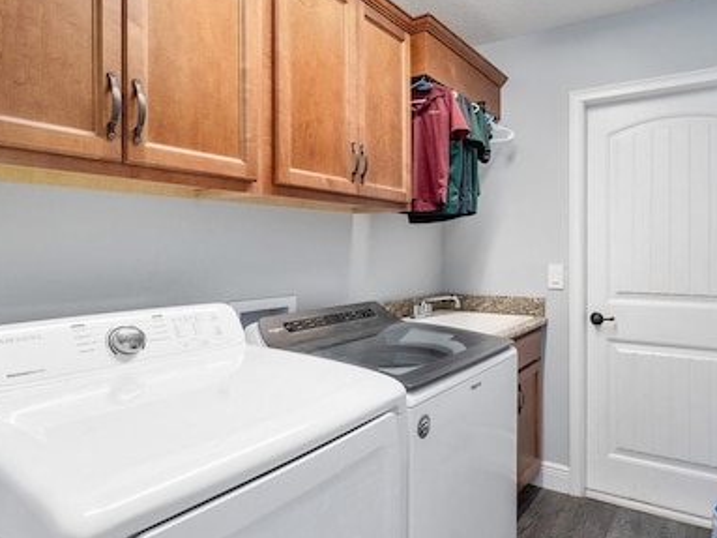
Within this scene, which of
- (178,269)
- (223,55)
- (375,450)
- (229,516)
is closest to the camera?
(229,516)

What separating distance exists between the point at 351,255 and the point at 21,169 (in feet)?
4.53

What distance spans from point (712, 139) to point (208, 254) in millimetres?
2354

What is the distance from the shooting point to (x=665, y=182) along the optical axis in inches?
86.8

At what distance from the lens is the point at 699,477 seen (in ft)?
7.07

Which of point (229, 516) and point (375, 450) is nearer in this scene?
point (229, 516)

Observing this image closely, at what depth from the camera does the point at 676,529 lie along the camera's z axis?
2125mm

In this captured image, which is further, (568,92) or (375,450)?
(568,92)

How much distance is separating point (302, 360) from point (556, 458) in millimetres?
1987

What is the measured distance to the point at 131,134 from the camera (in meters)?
1.21

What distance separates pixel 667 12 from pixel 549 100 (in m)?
0.70

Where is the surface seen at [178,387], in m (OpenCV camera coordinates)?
(-0.37, 0.25, 1.11)

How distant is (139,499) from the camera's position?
700 mm

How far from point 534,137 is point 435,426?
194 centimetres

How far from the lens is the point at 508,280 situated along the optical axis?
2.73 meters

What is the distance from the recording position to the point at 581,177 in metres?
2.43

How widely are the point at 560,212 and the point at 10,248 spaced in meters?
2.32

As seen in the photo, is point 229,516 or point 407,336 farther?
point 407,336

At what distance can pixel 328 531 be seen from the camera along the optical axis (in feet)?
3.06

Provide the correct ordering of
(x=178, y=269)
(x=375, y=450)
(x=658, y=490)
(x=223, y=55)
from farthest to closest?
(x=658, y=490), (x=178, y=269), (x=223, y=55), (x=375, y=450)

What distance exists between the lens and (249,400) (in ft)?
3.35

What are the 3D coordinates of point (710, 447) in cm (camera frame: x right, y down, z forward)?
(176, 89, 213)

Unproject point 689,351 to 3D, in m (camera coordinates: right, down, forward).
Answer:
(1.70, 0.42, 2.19)
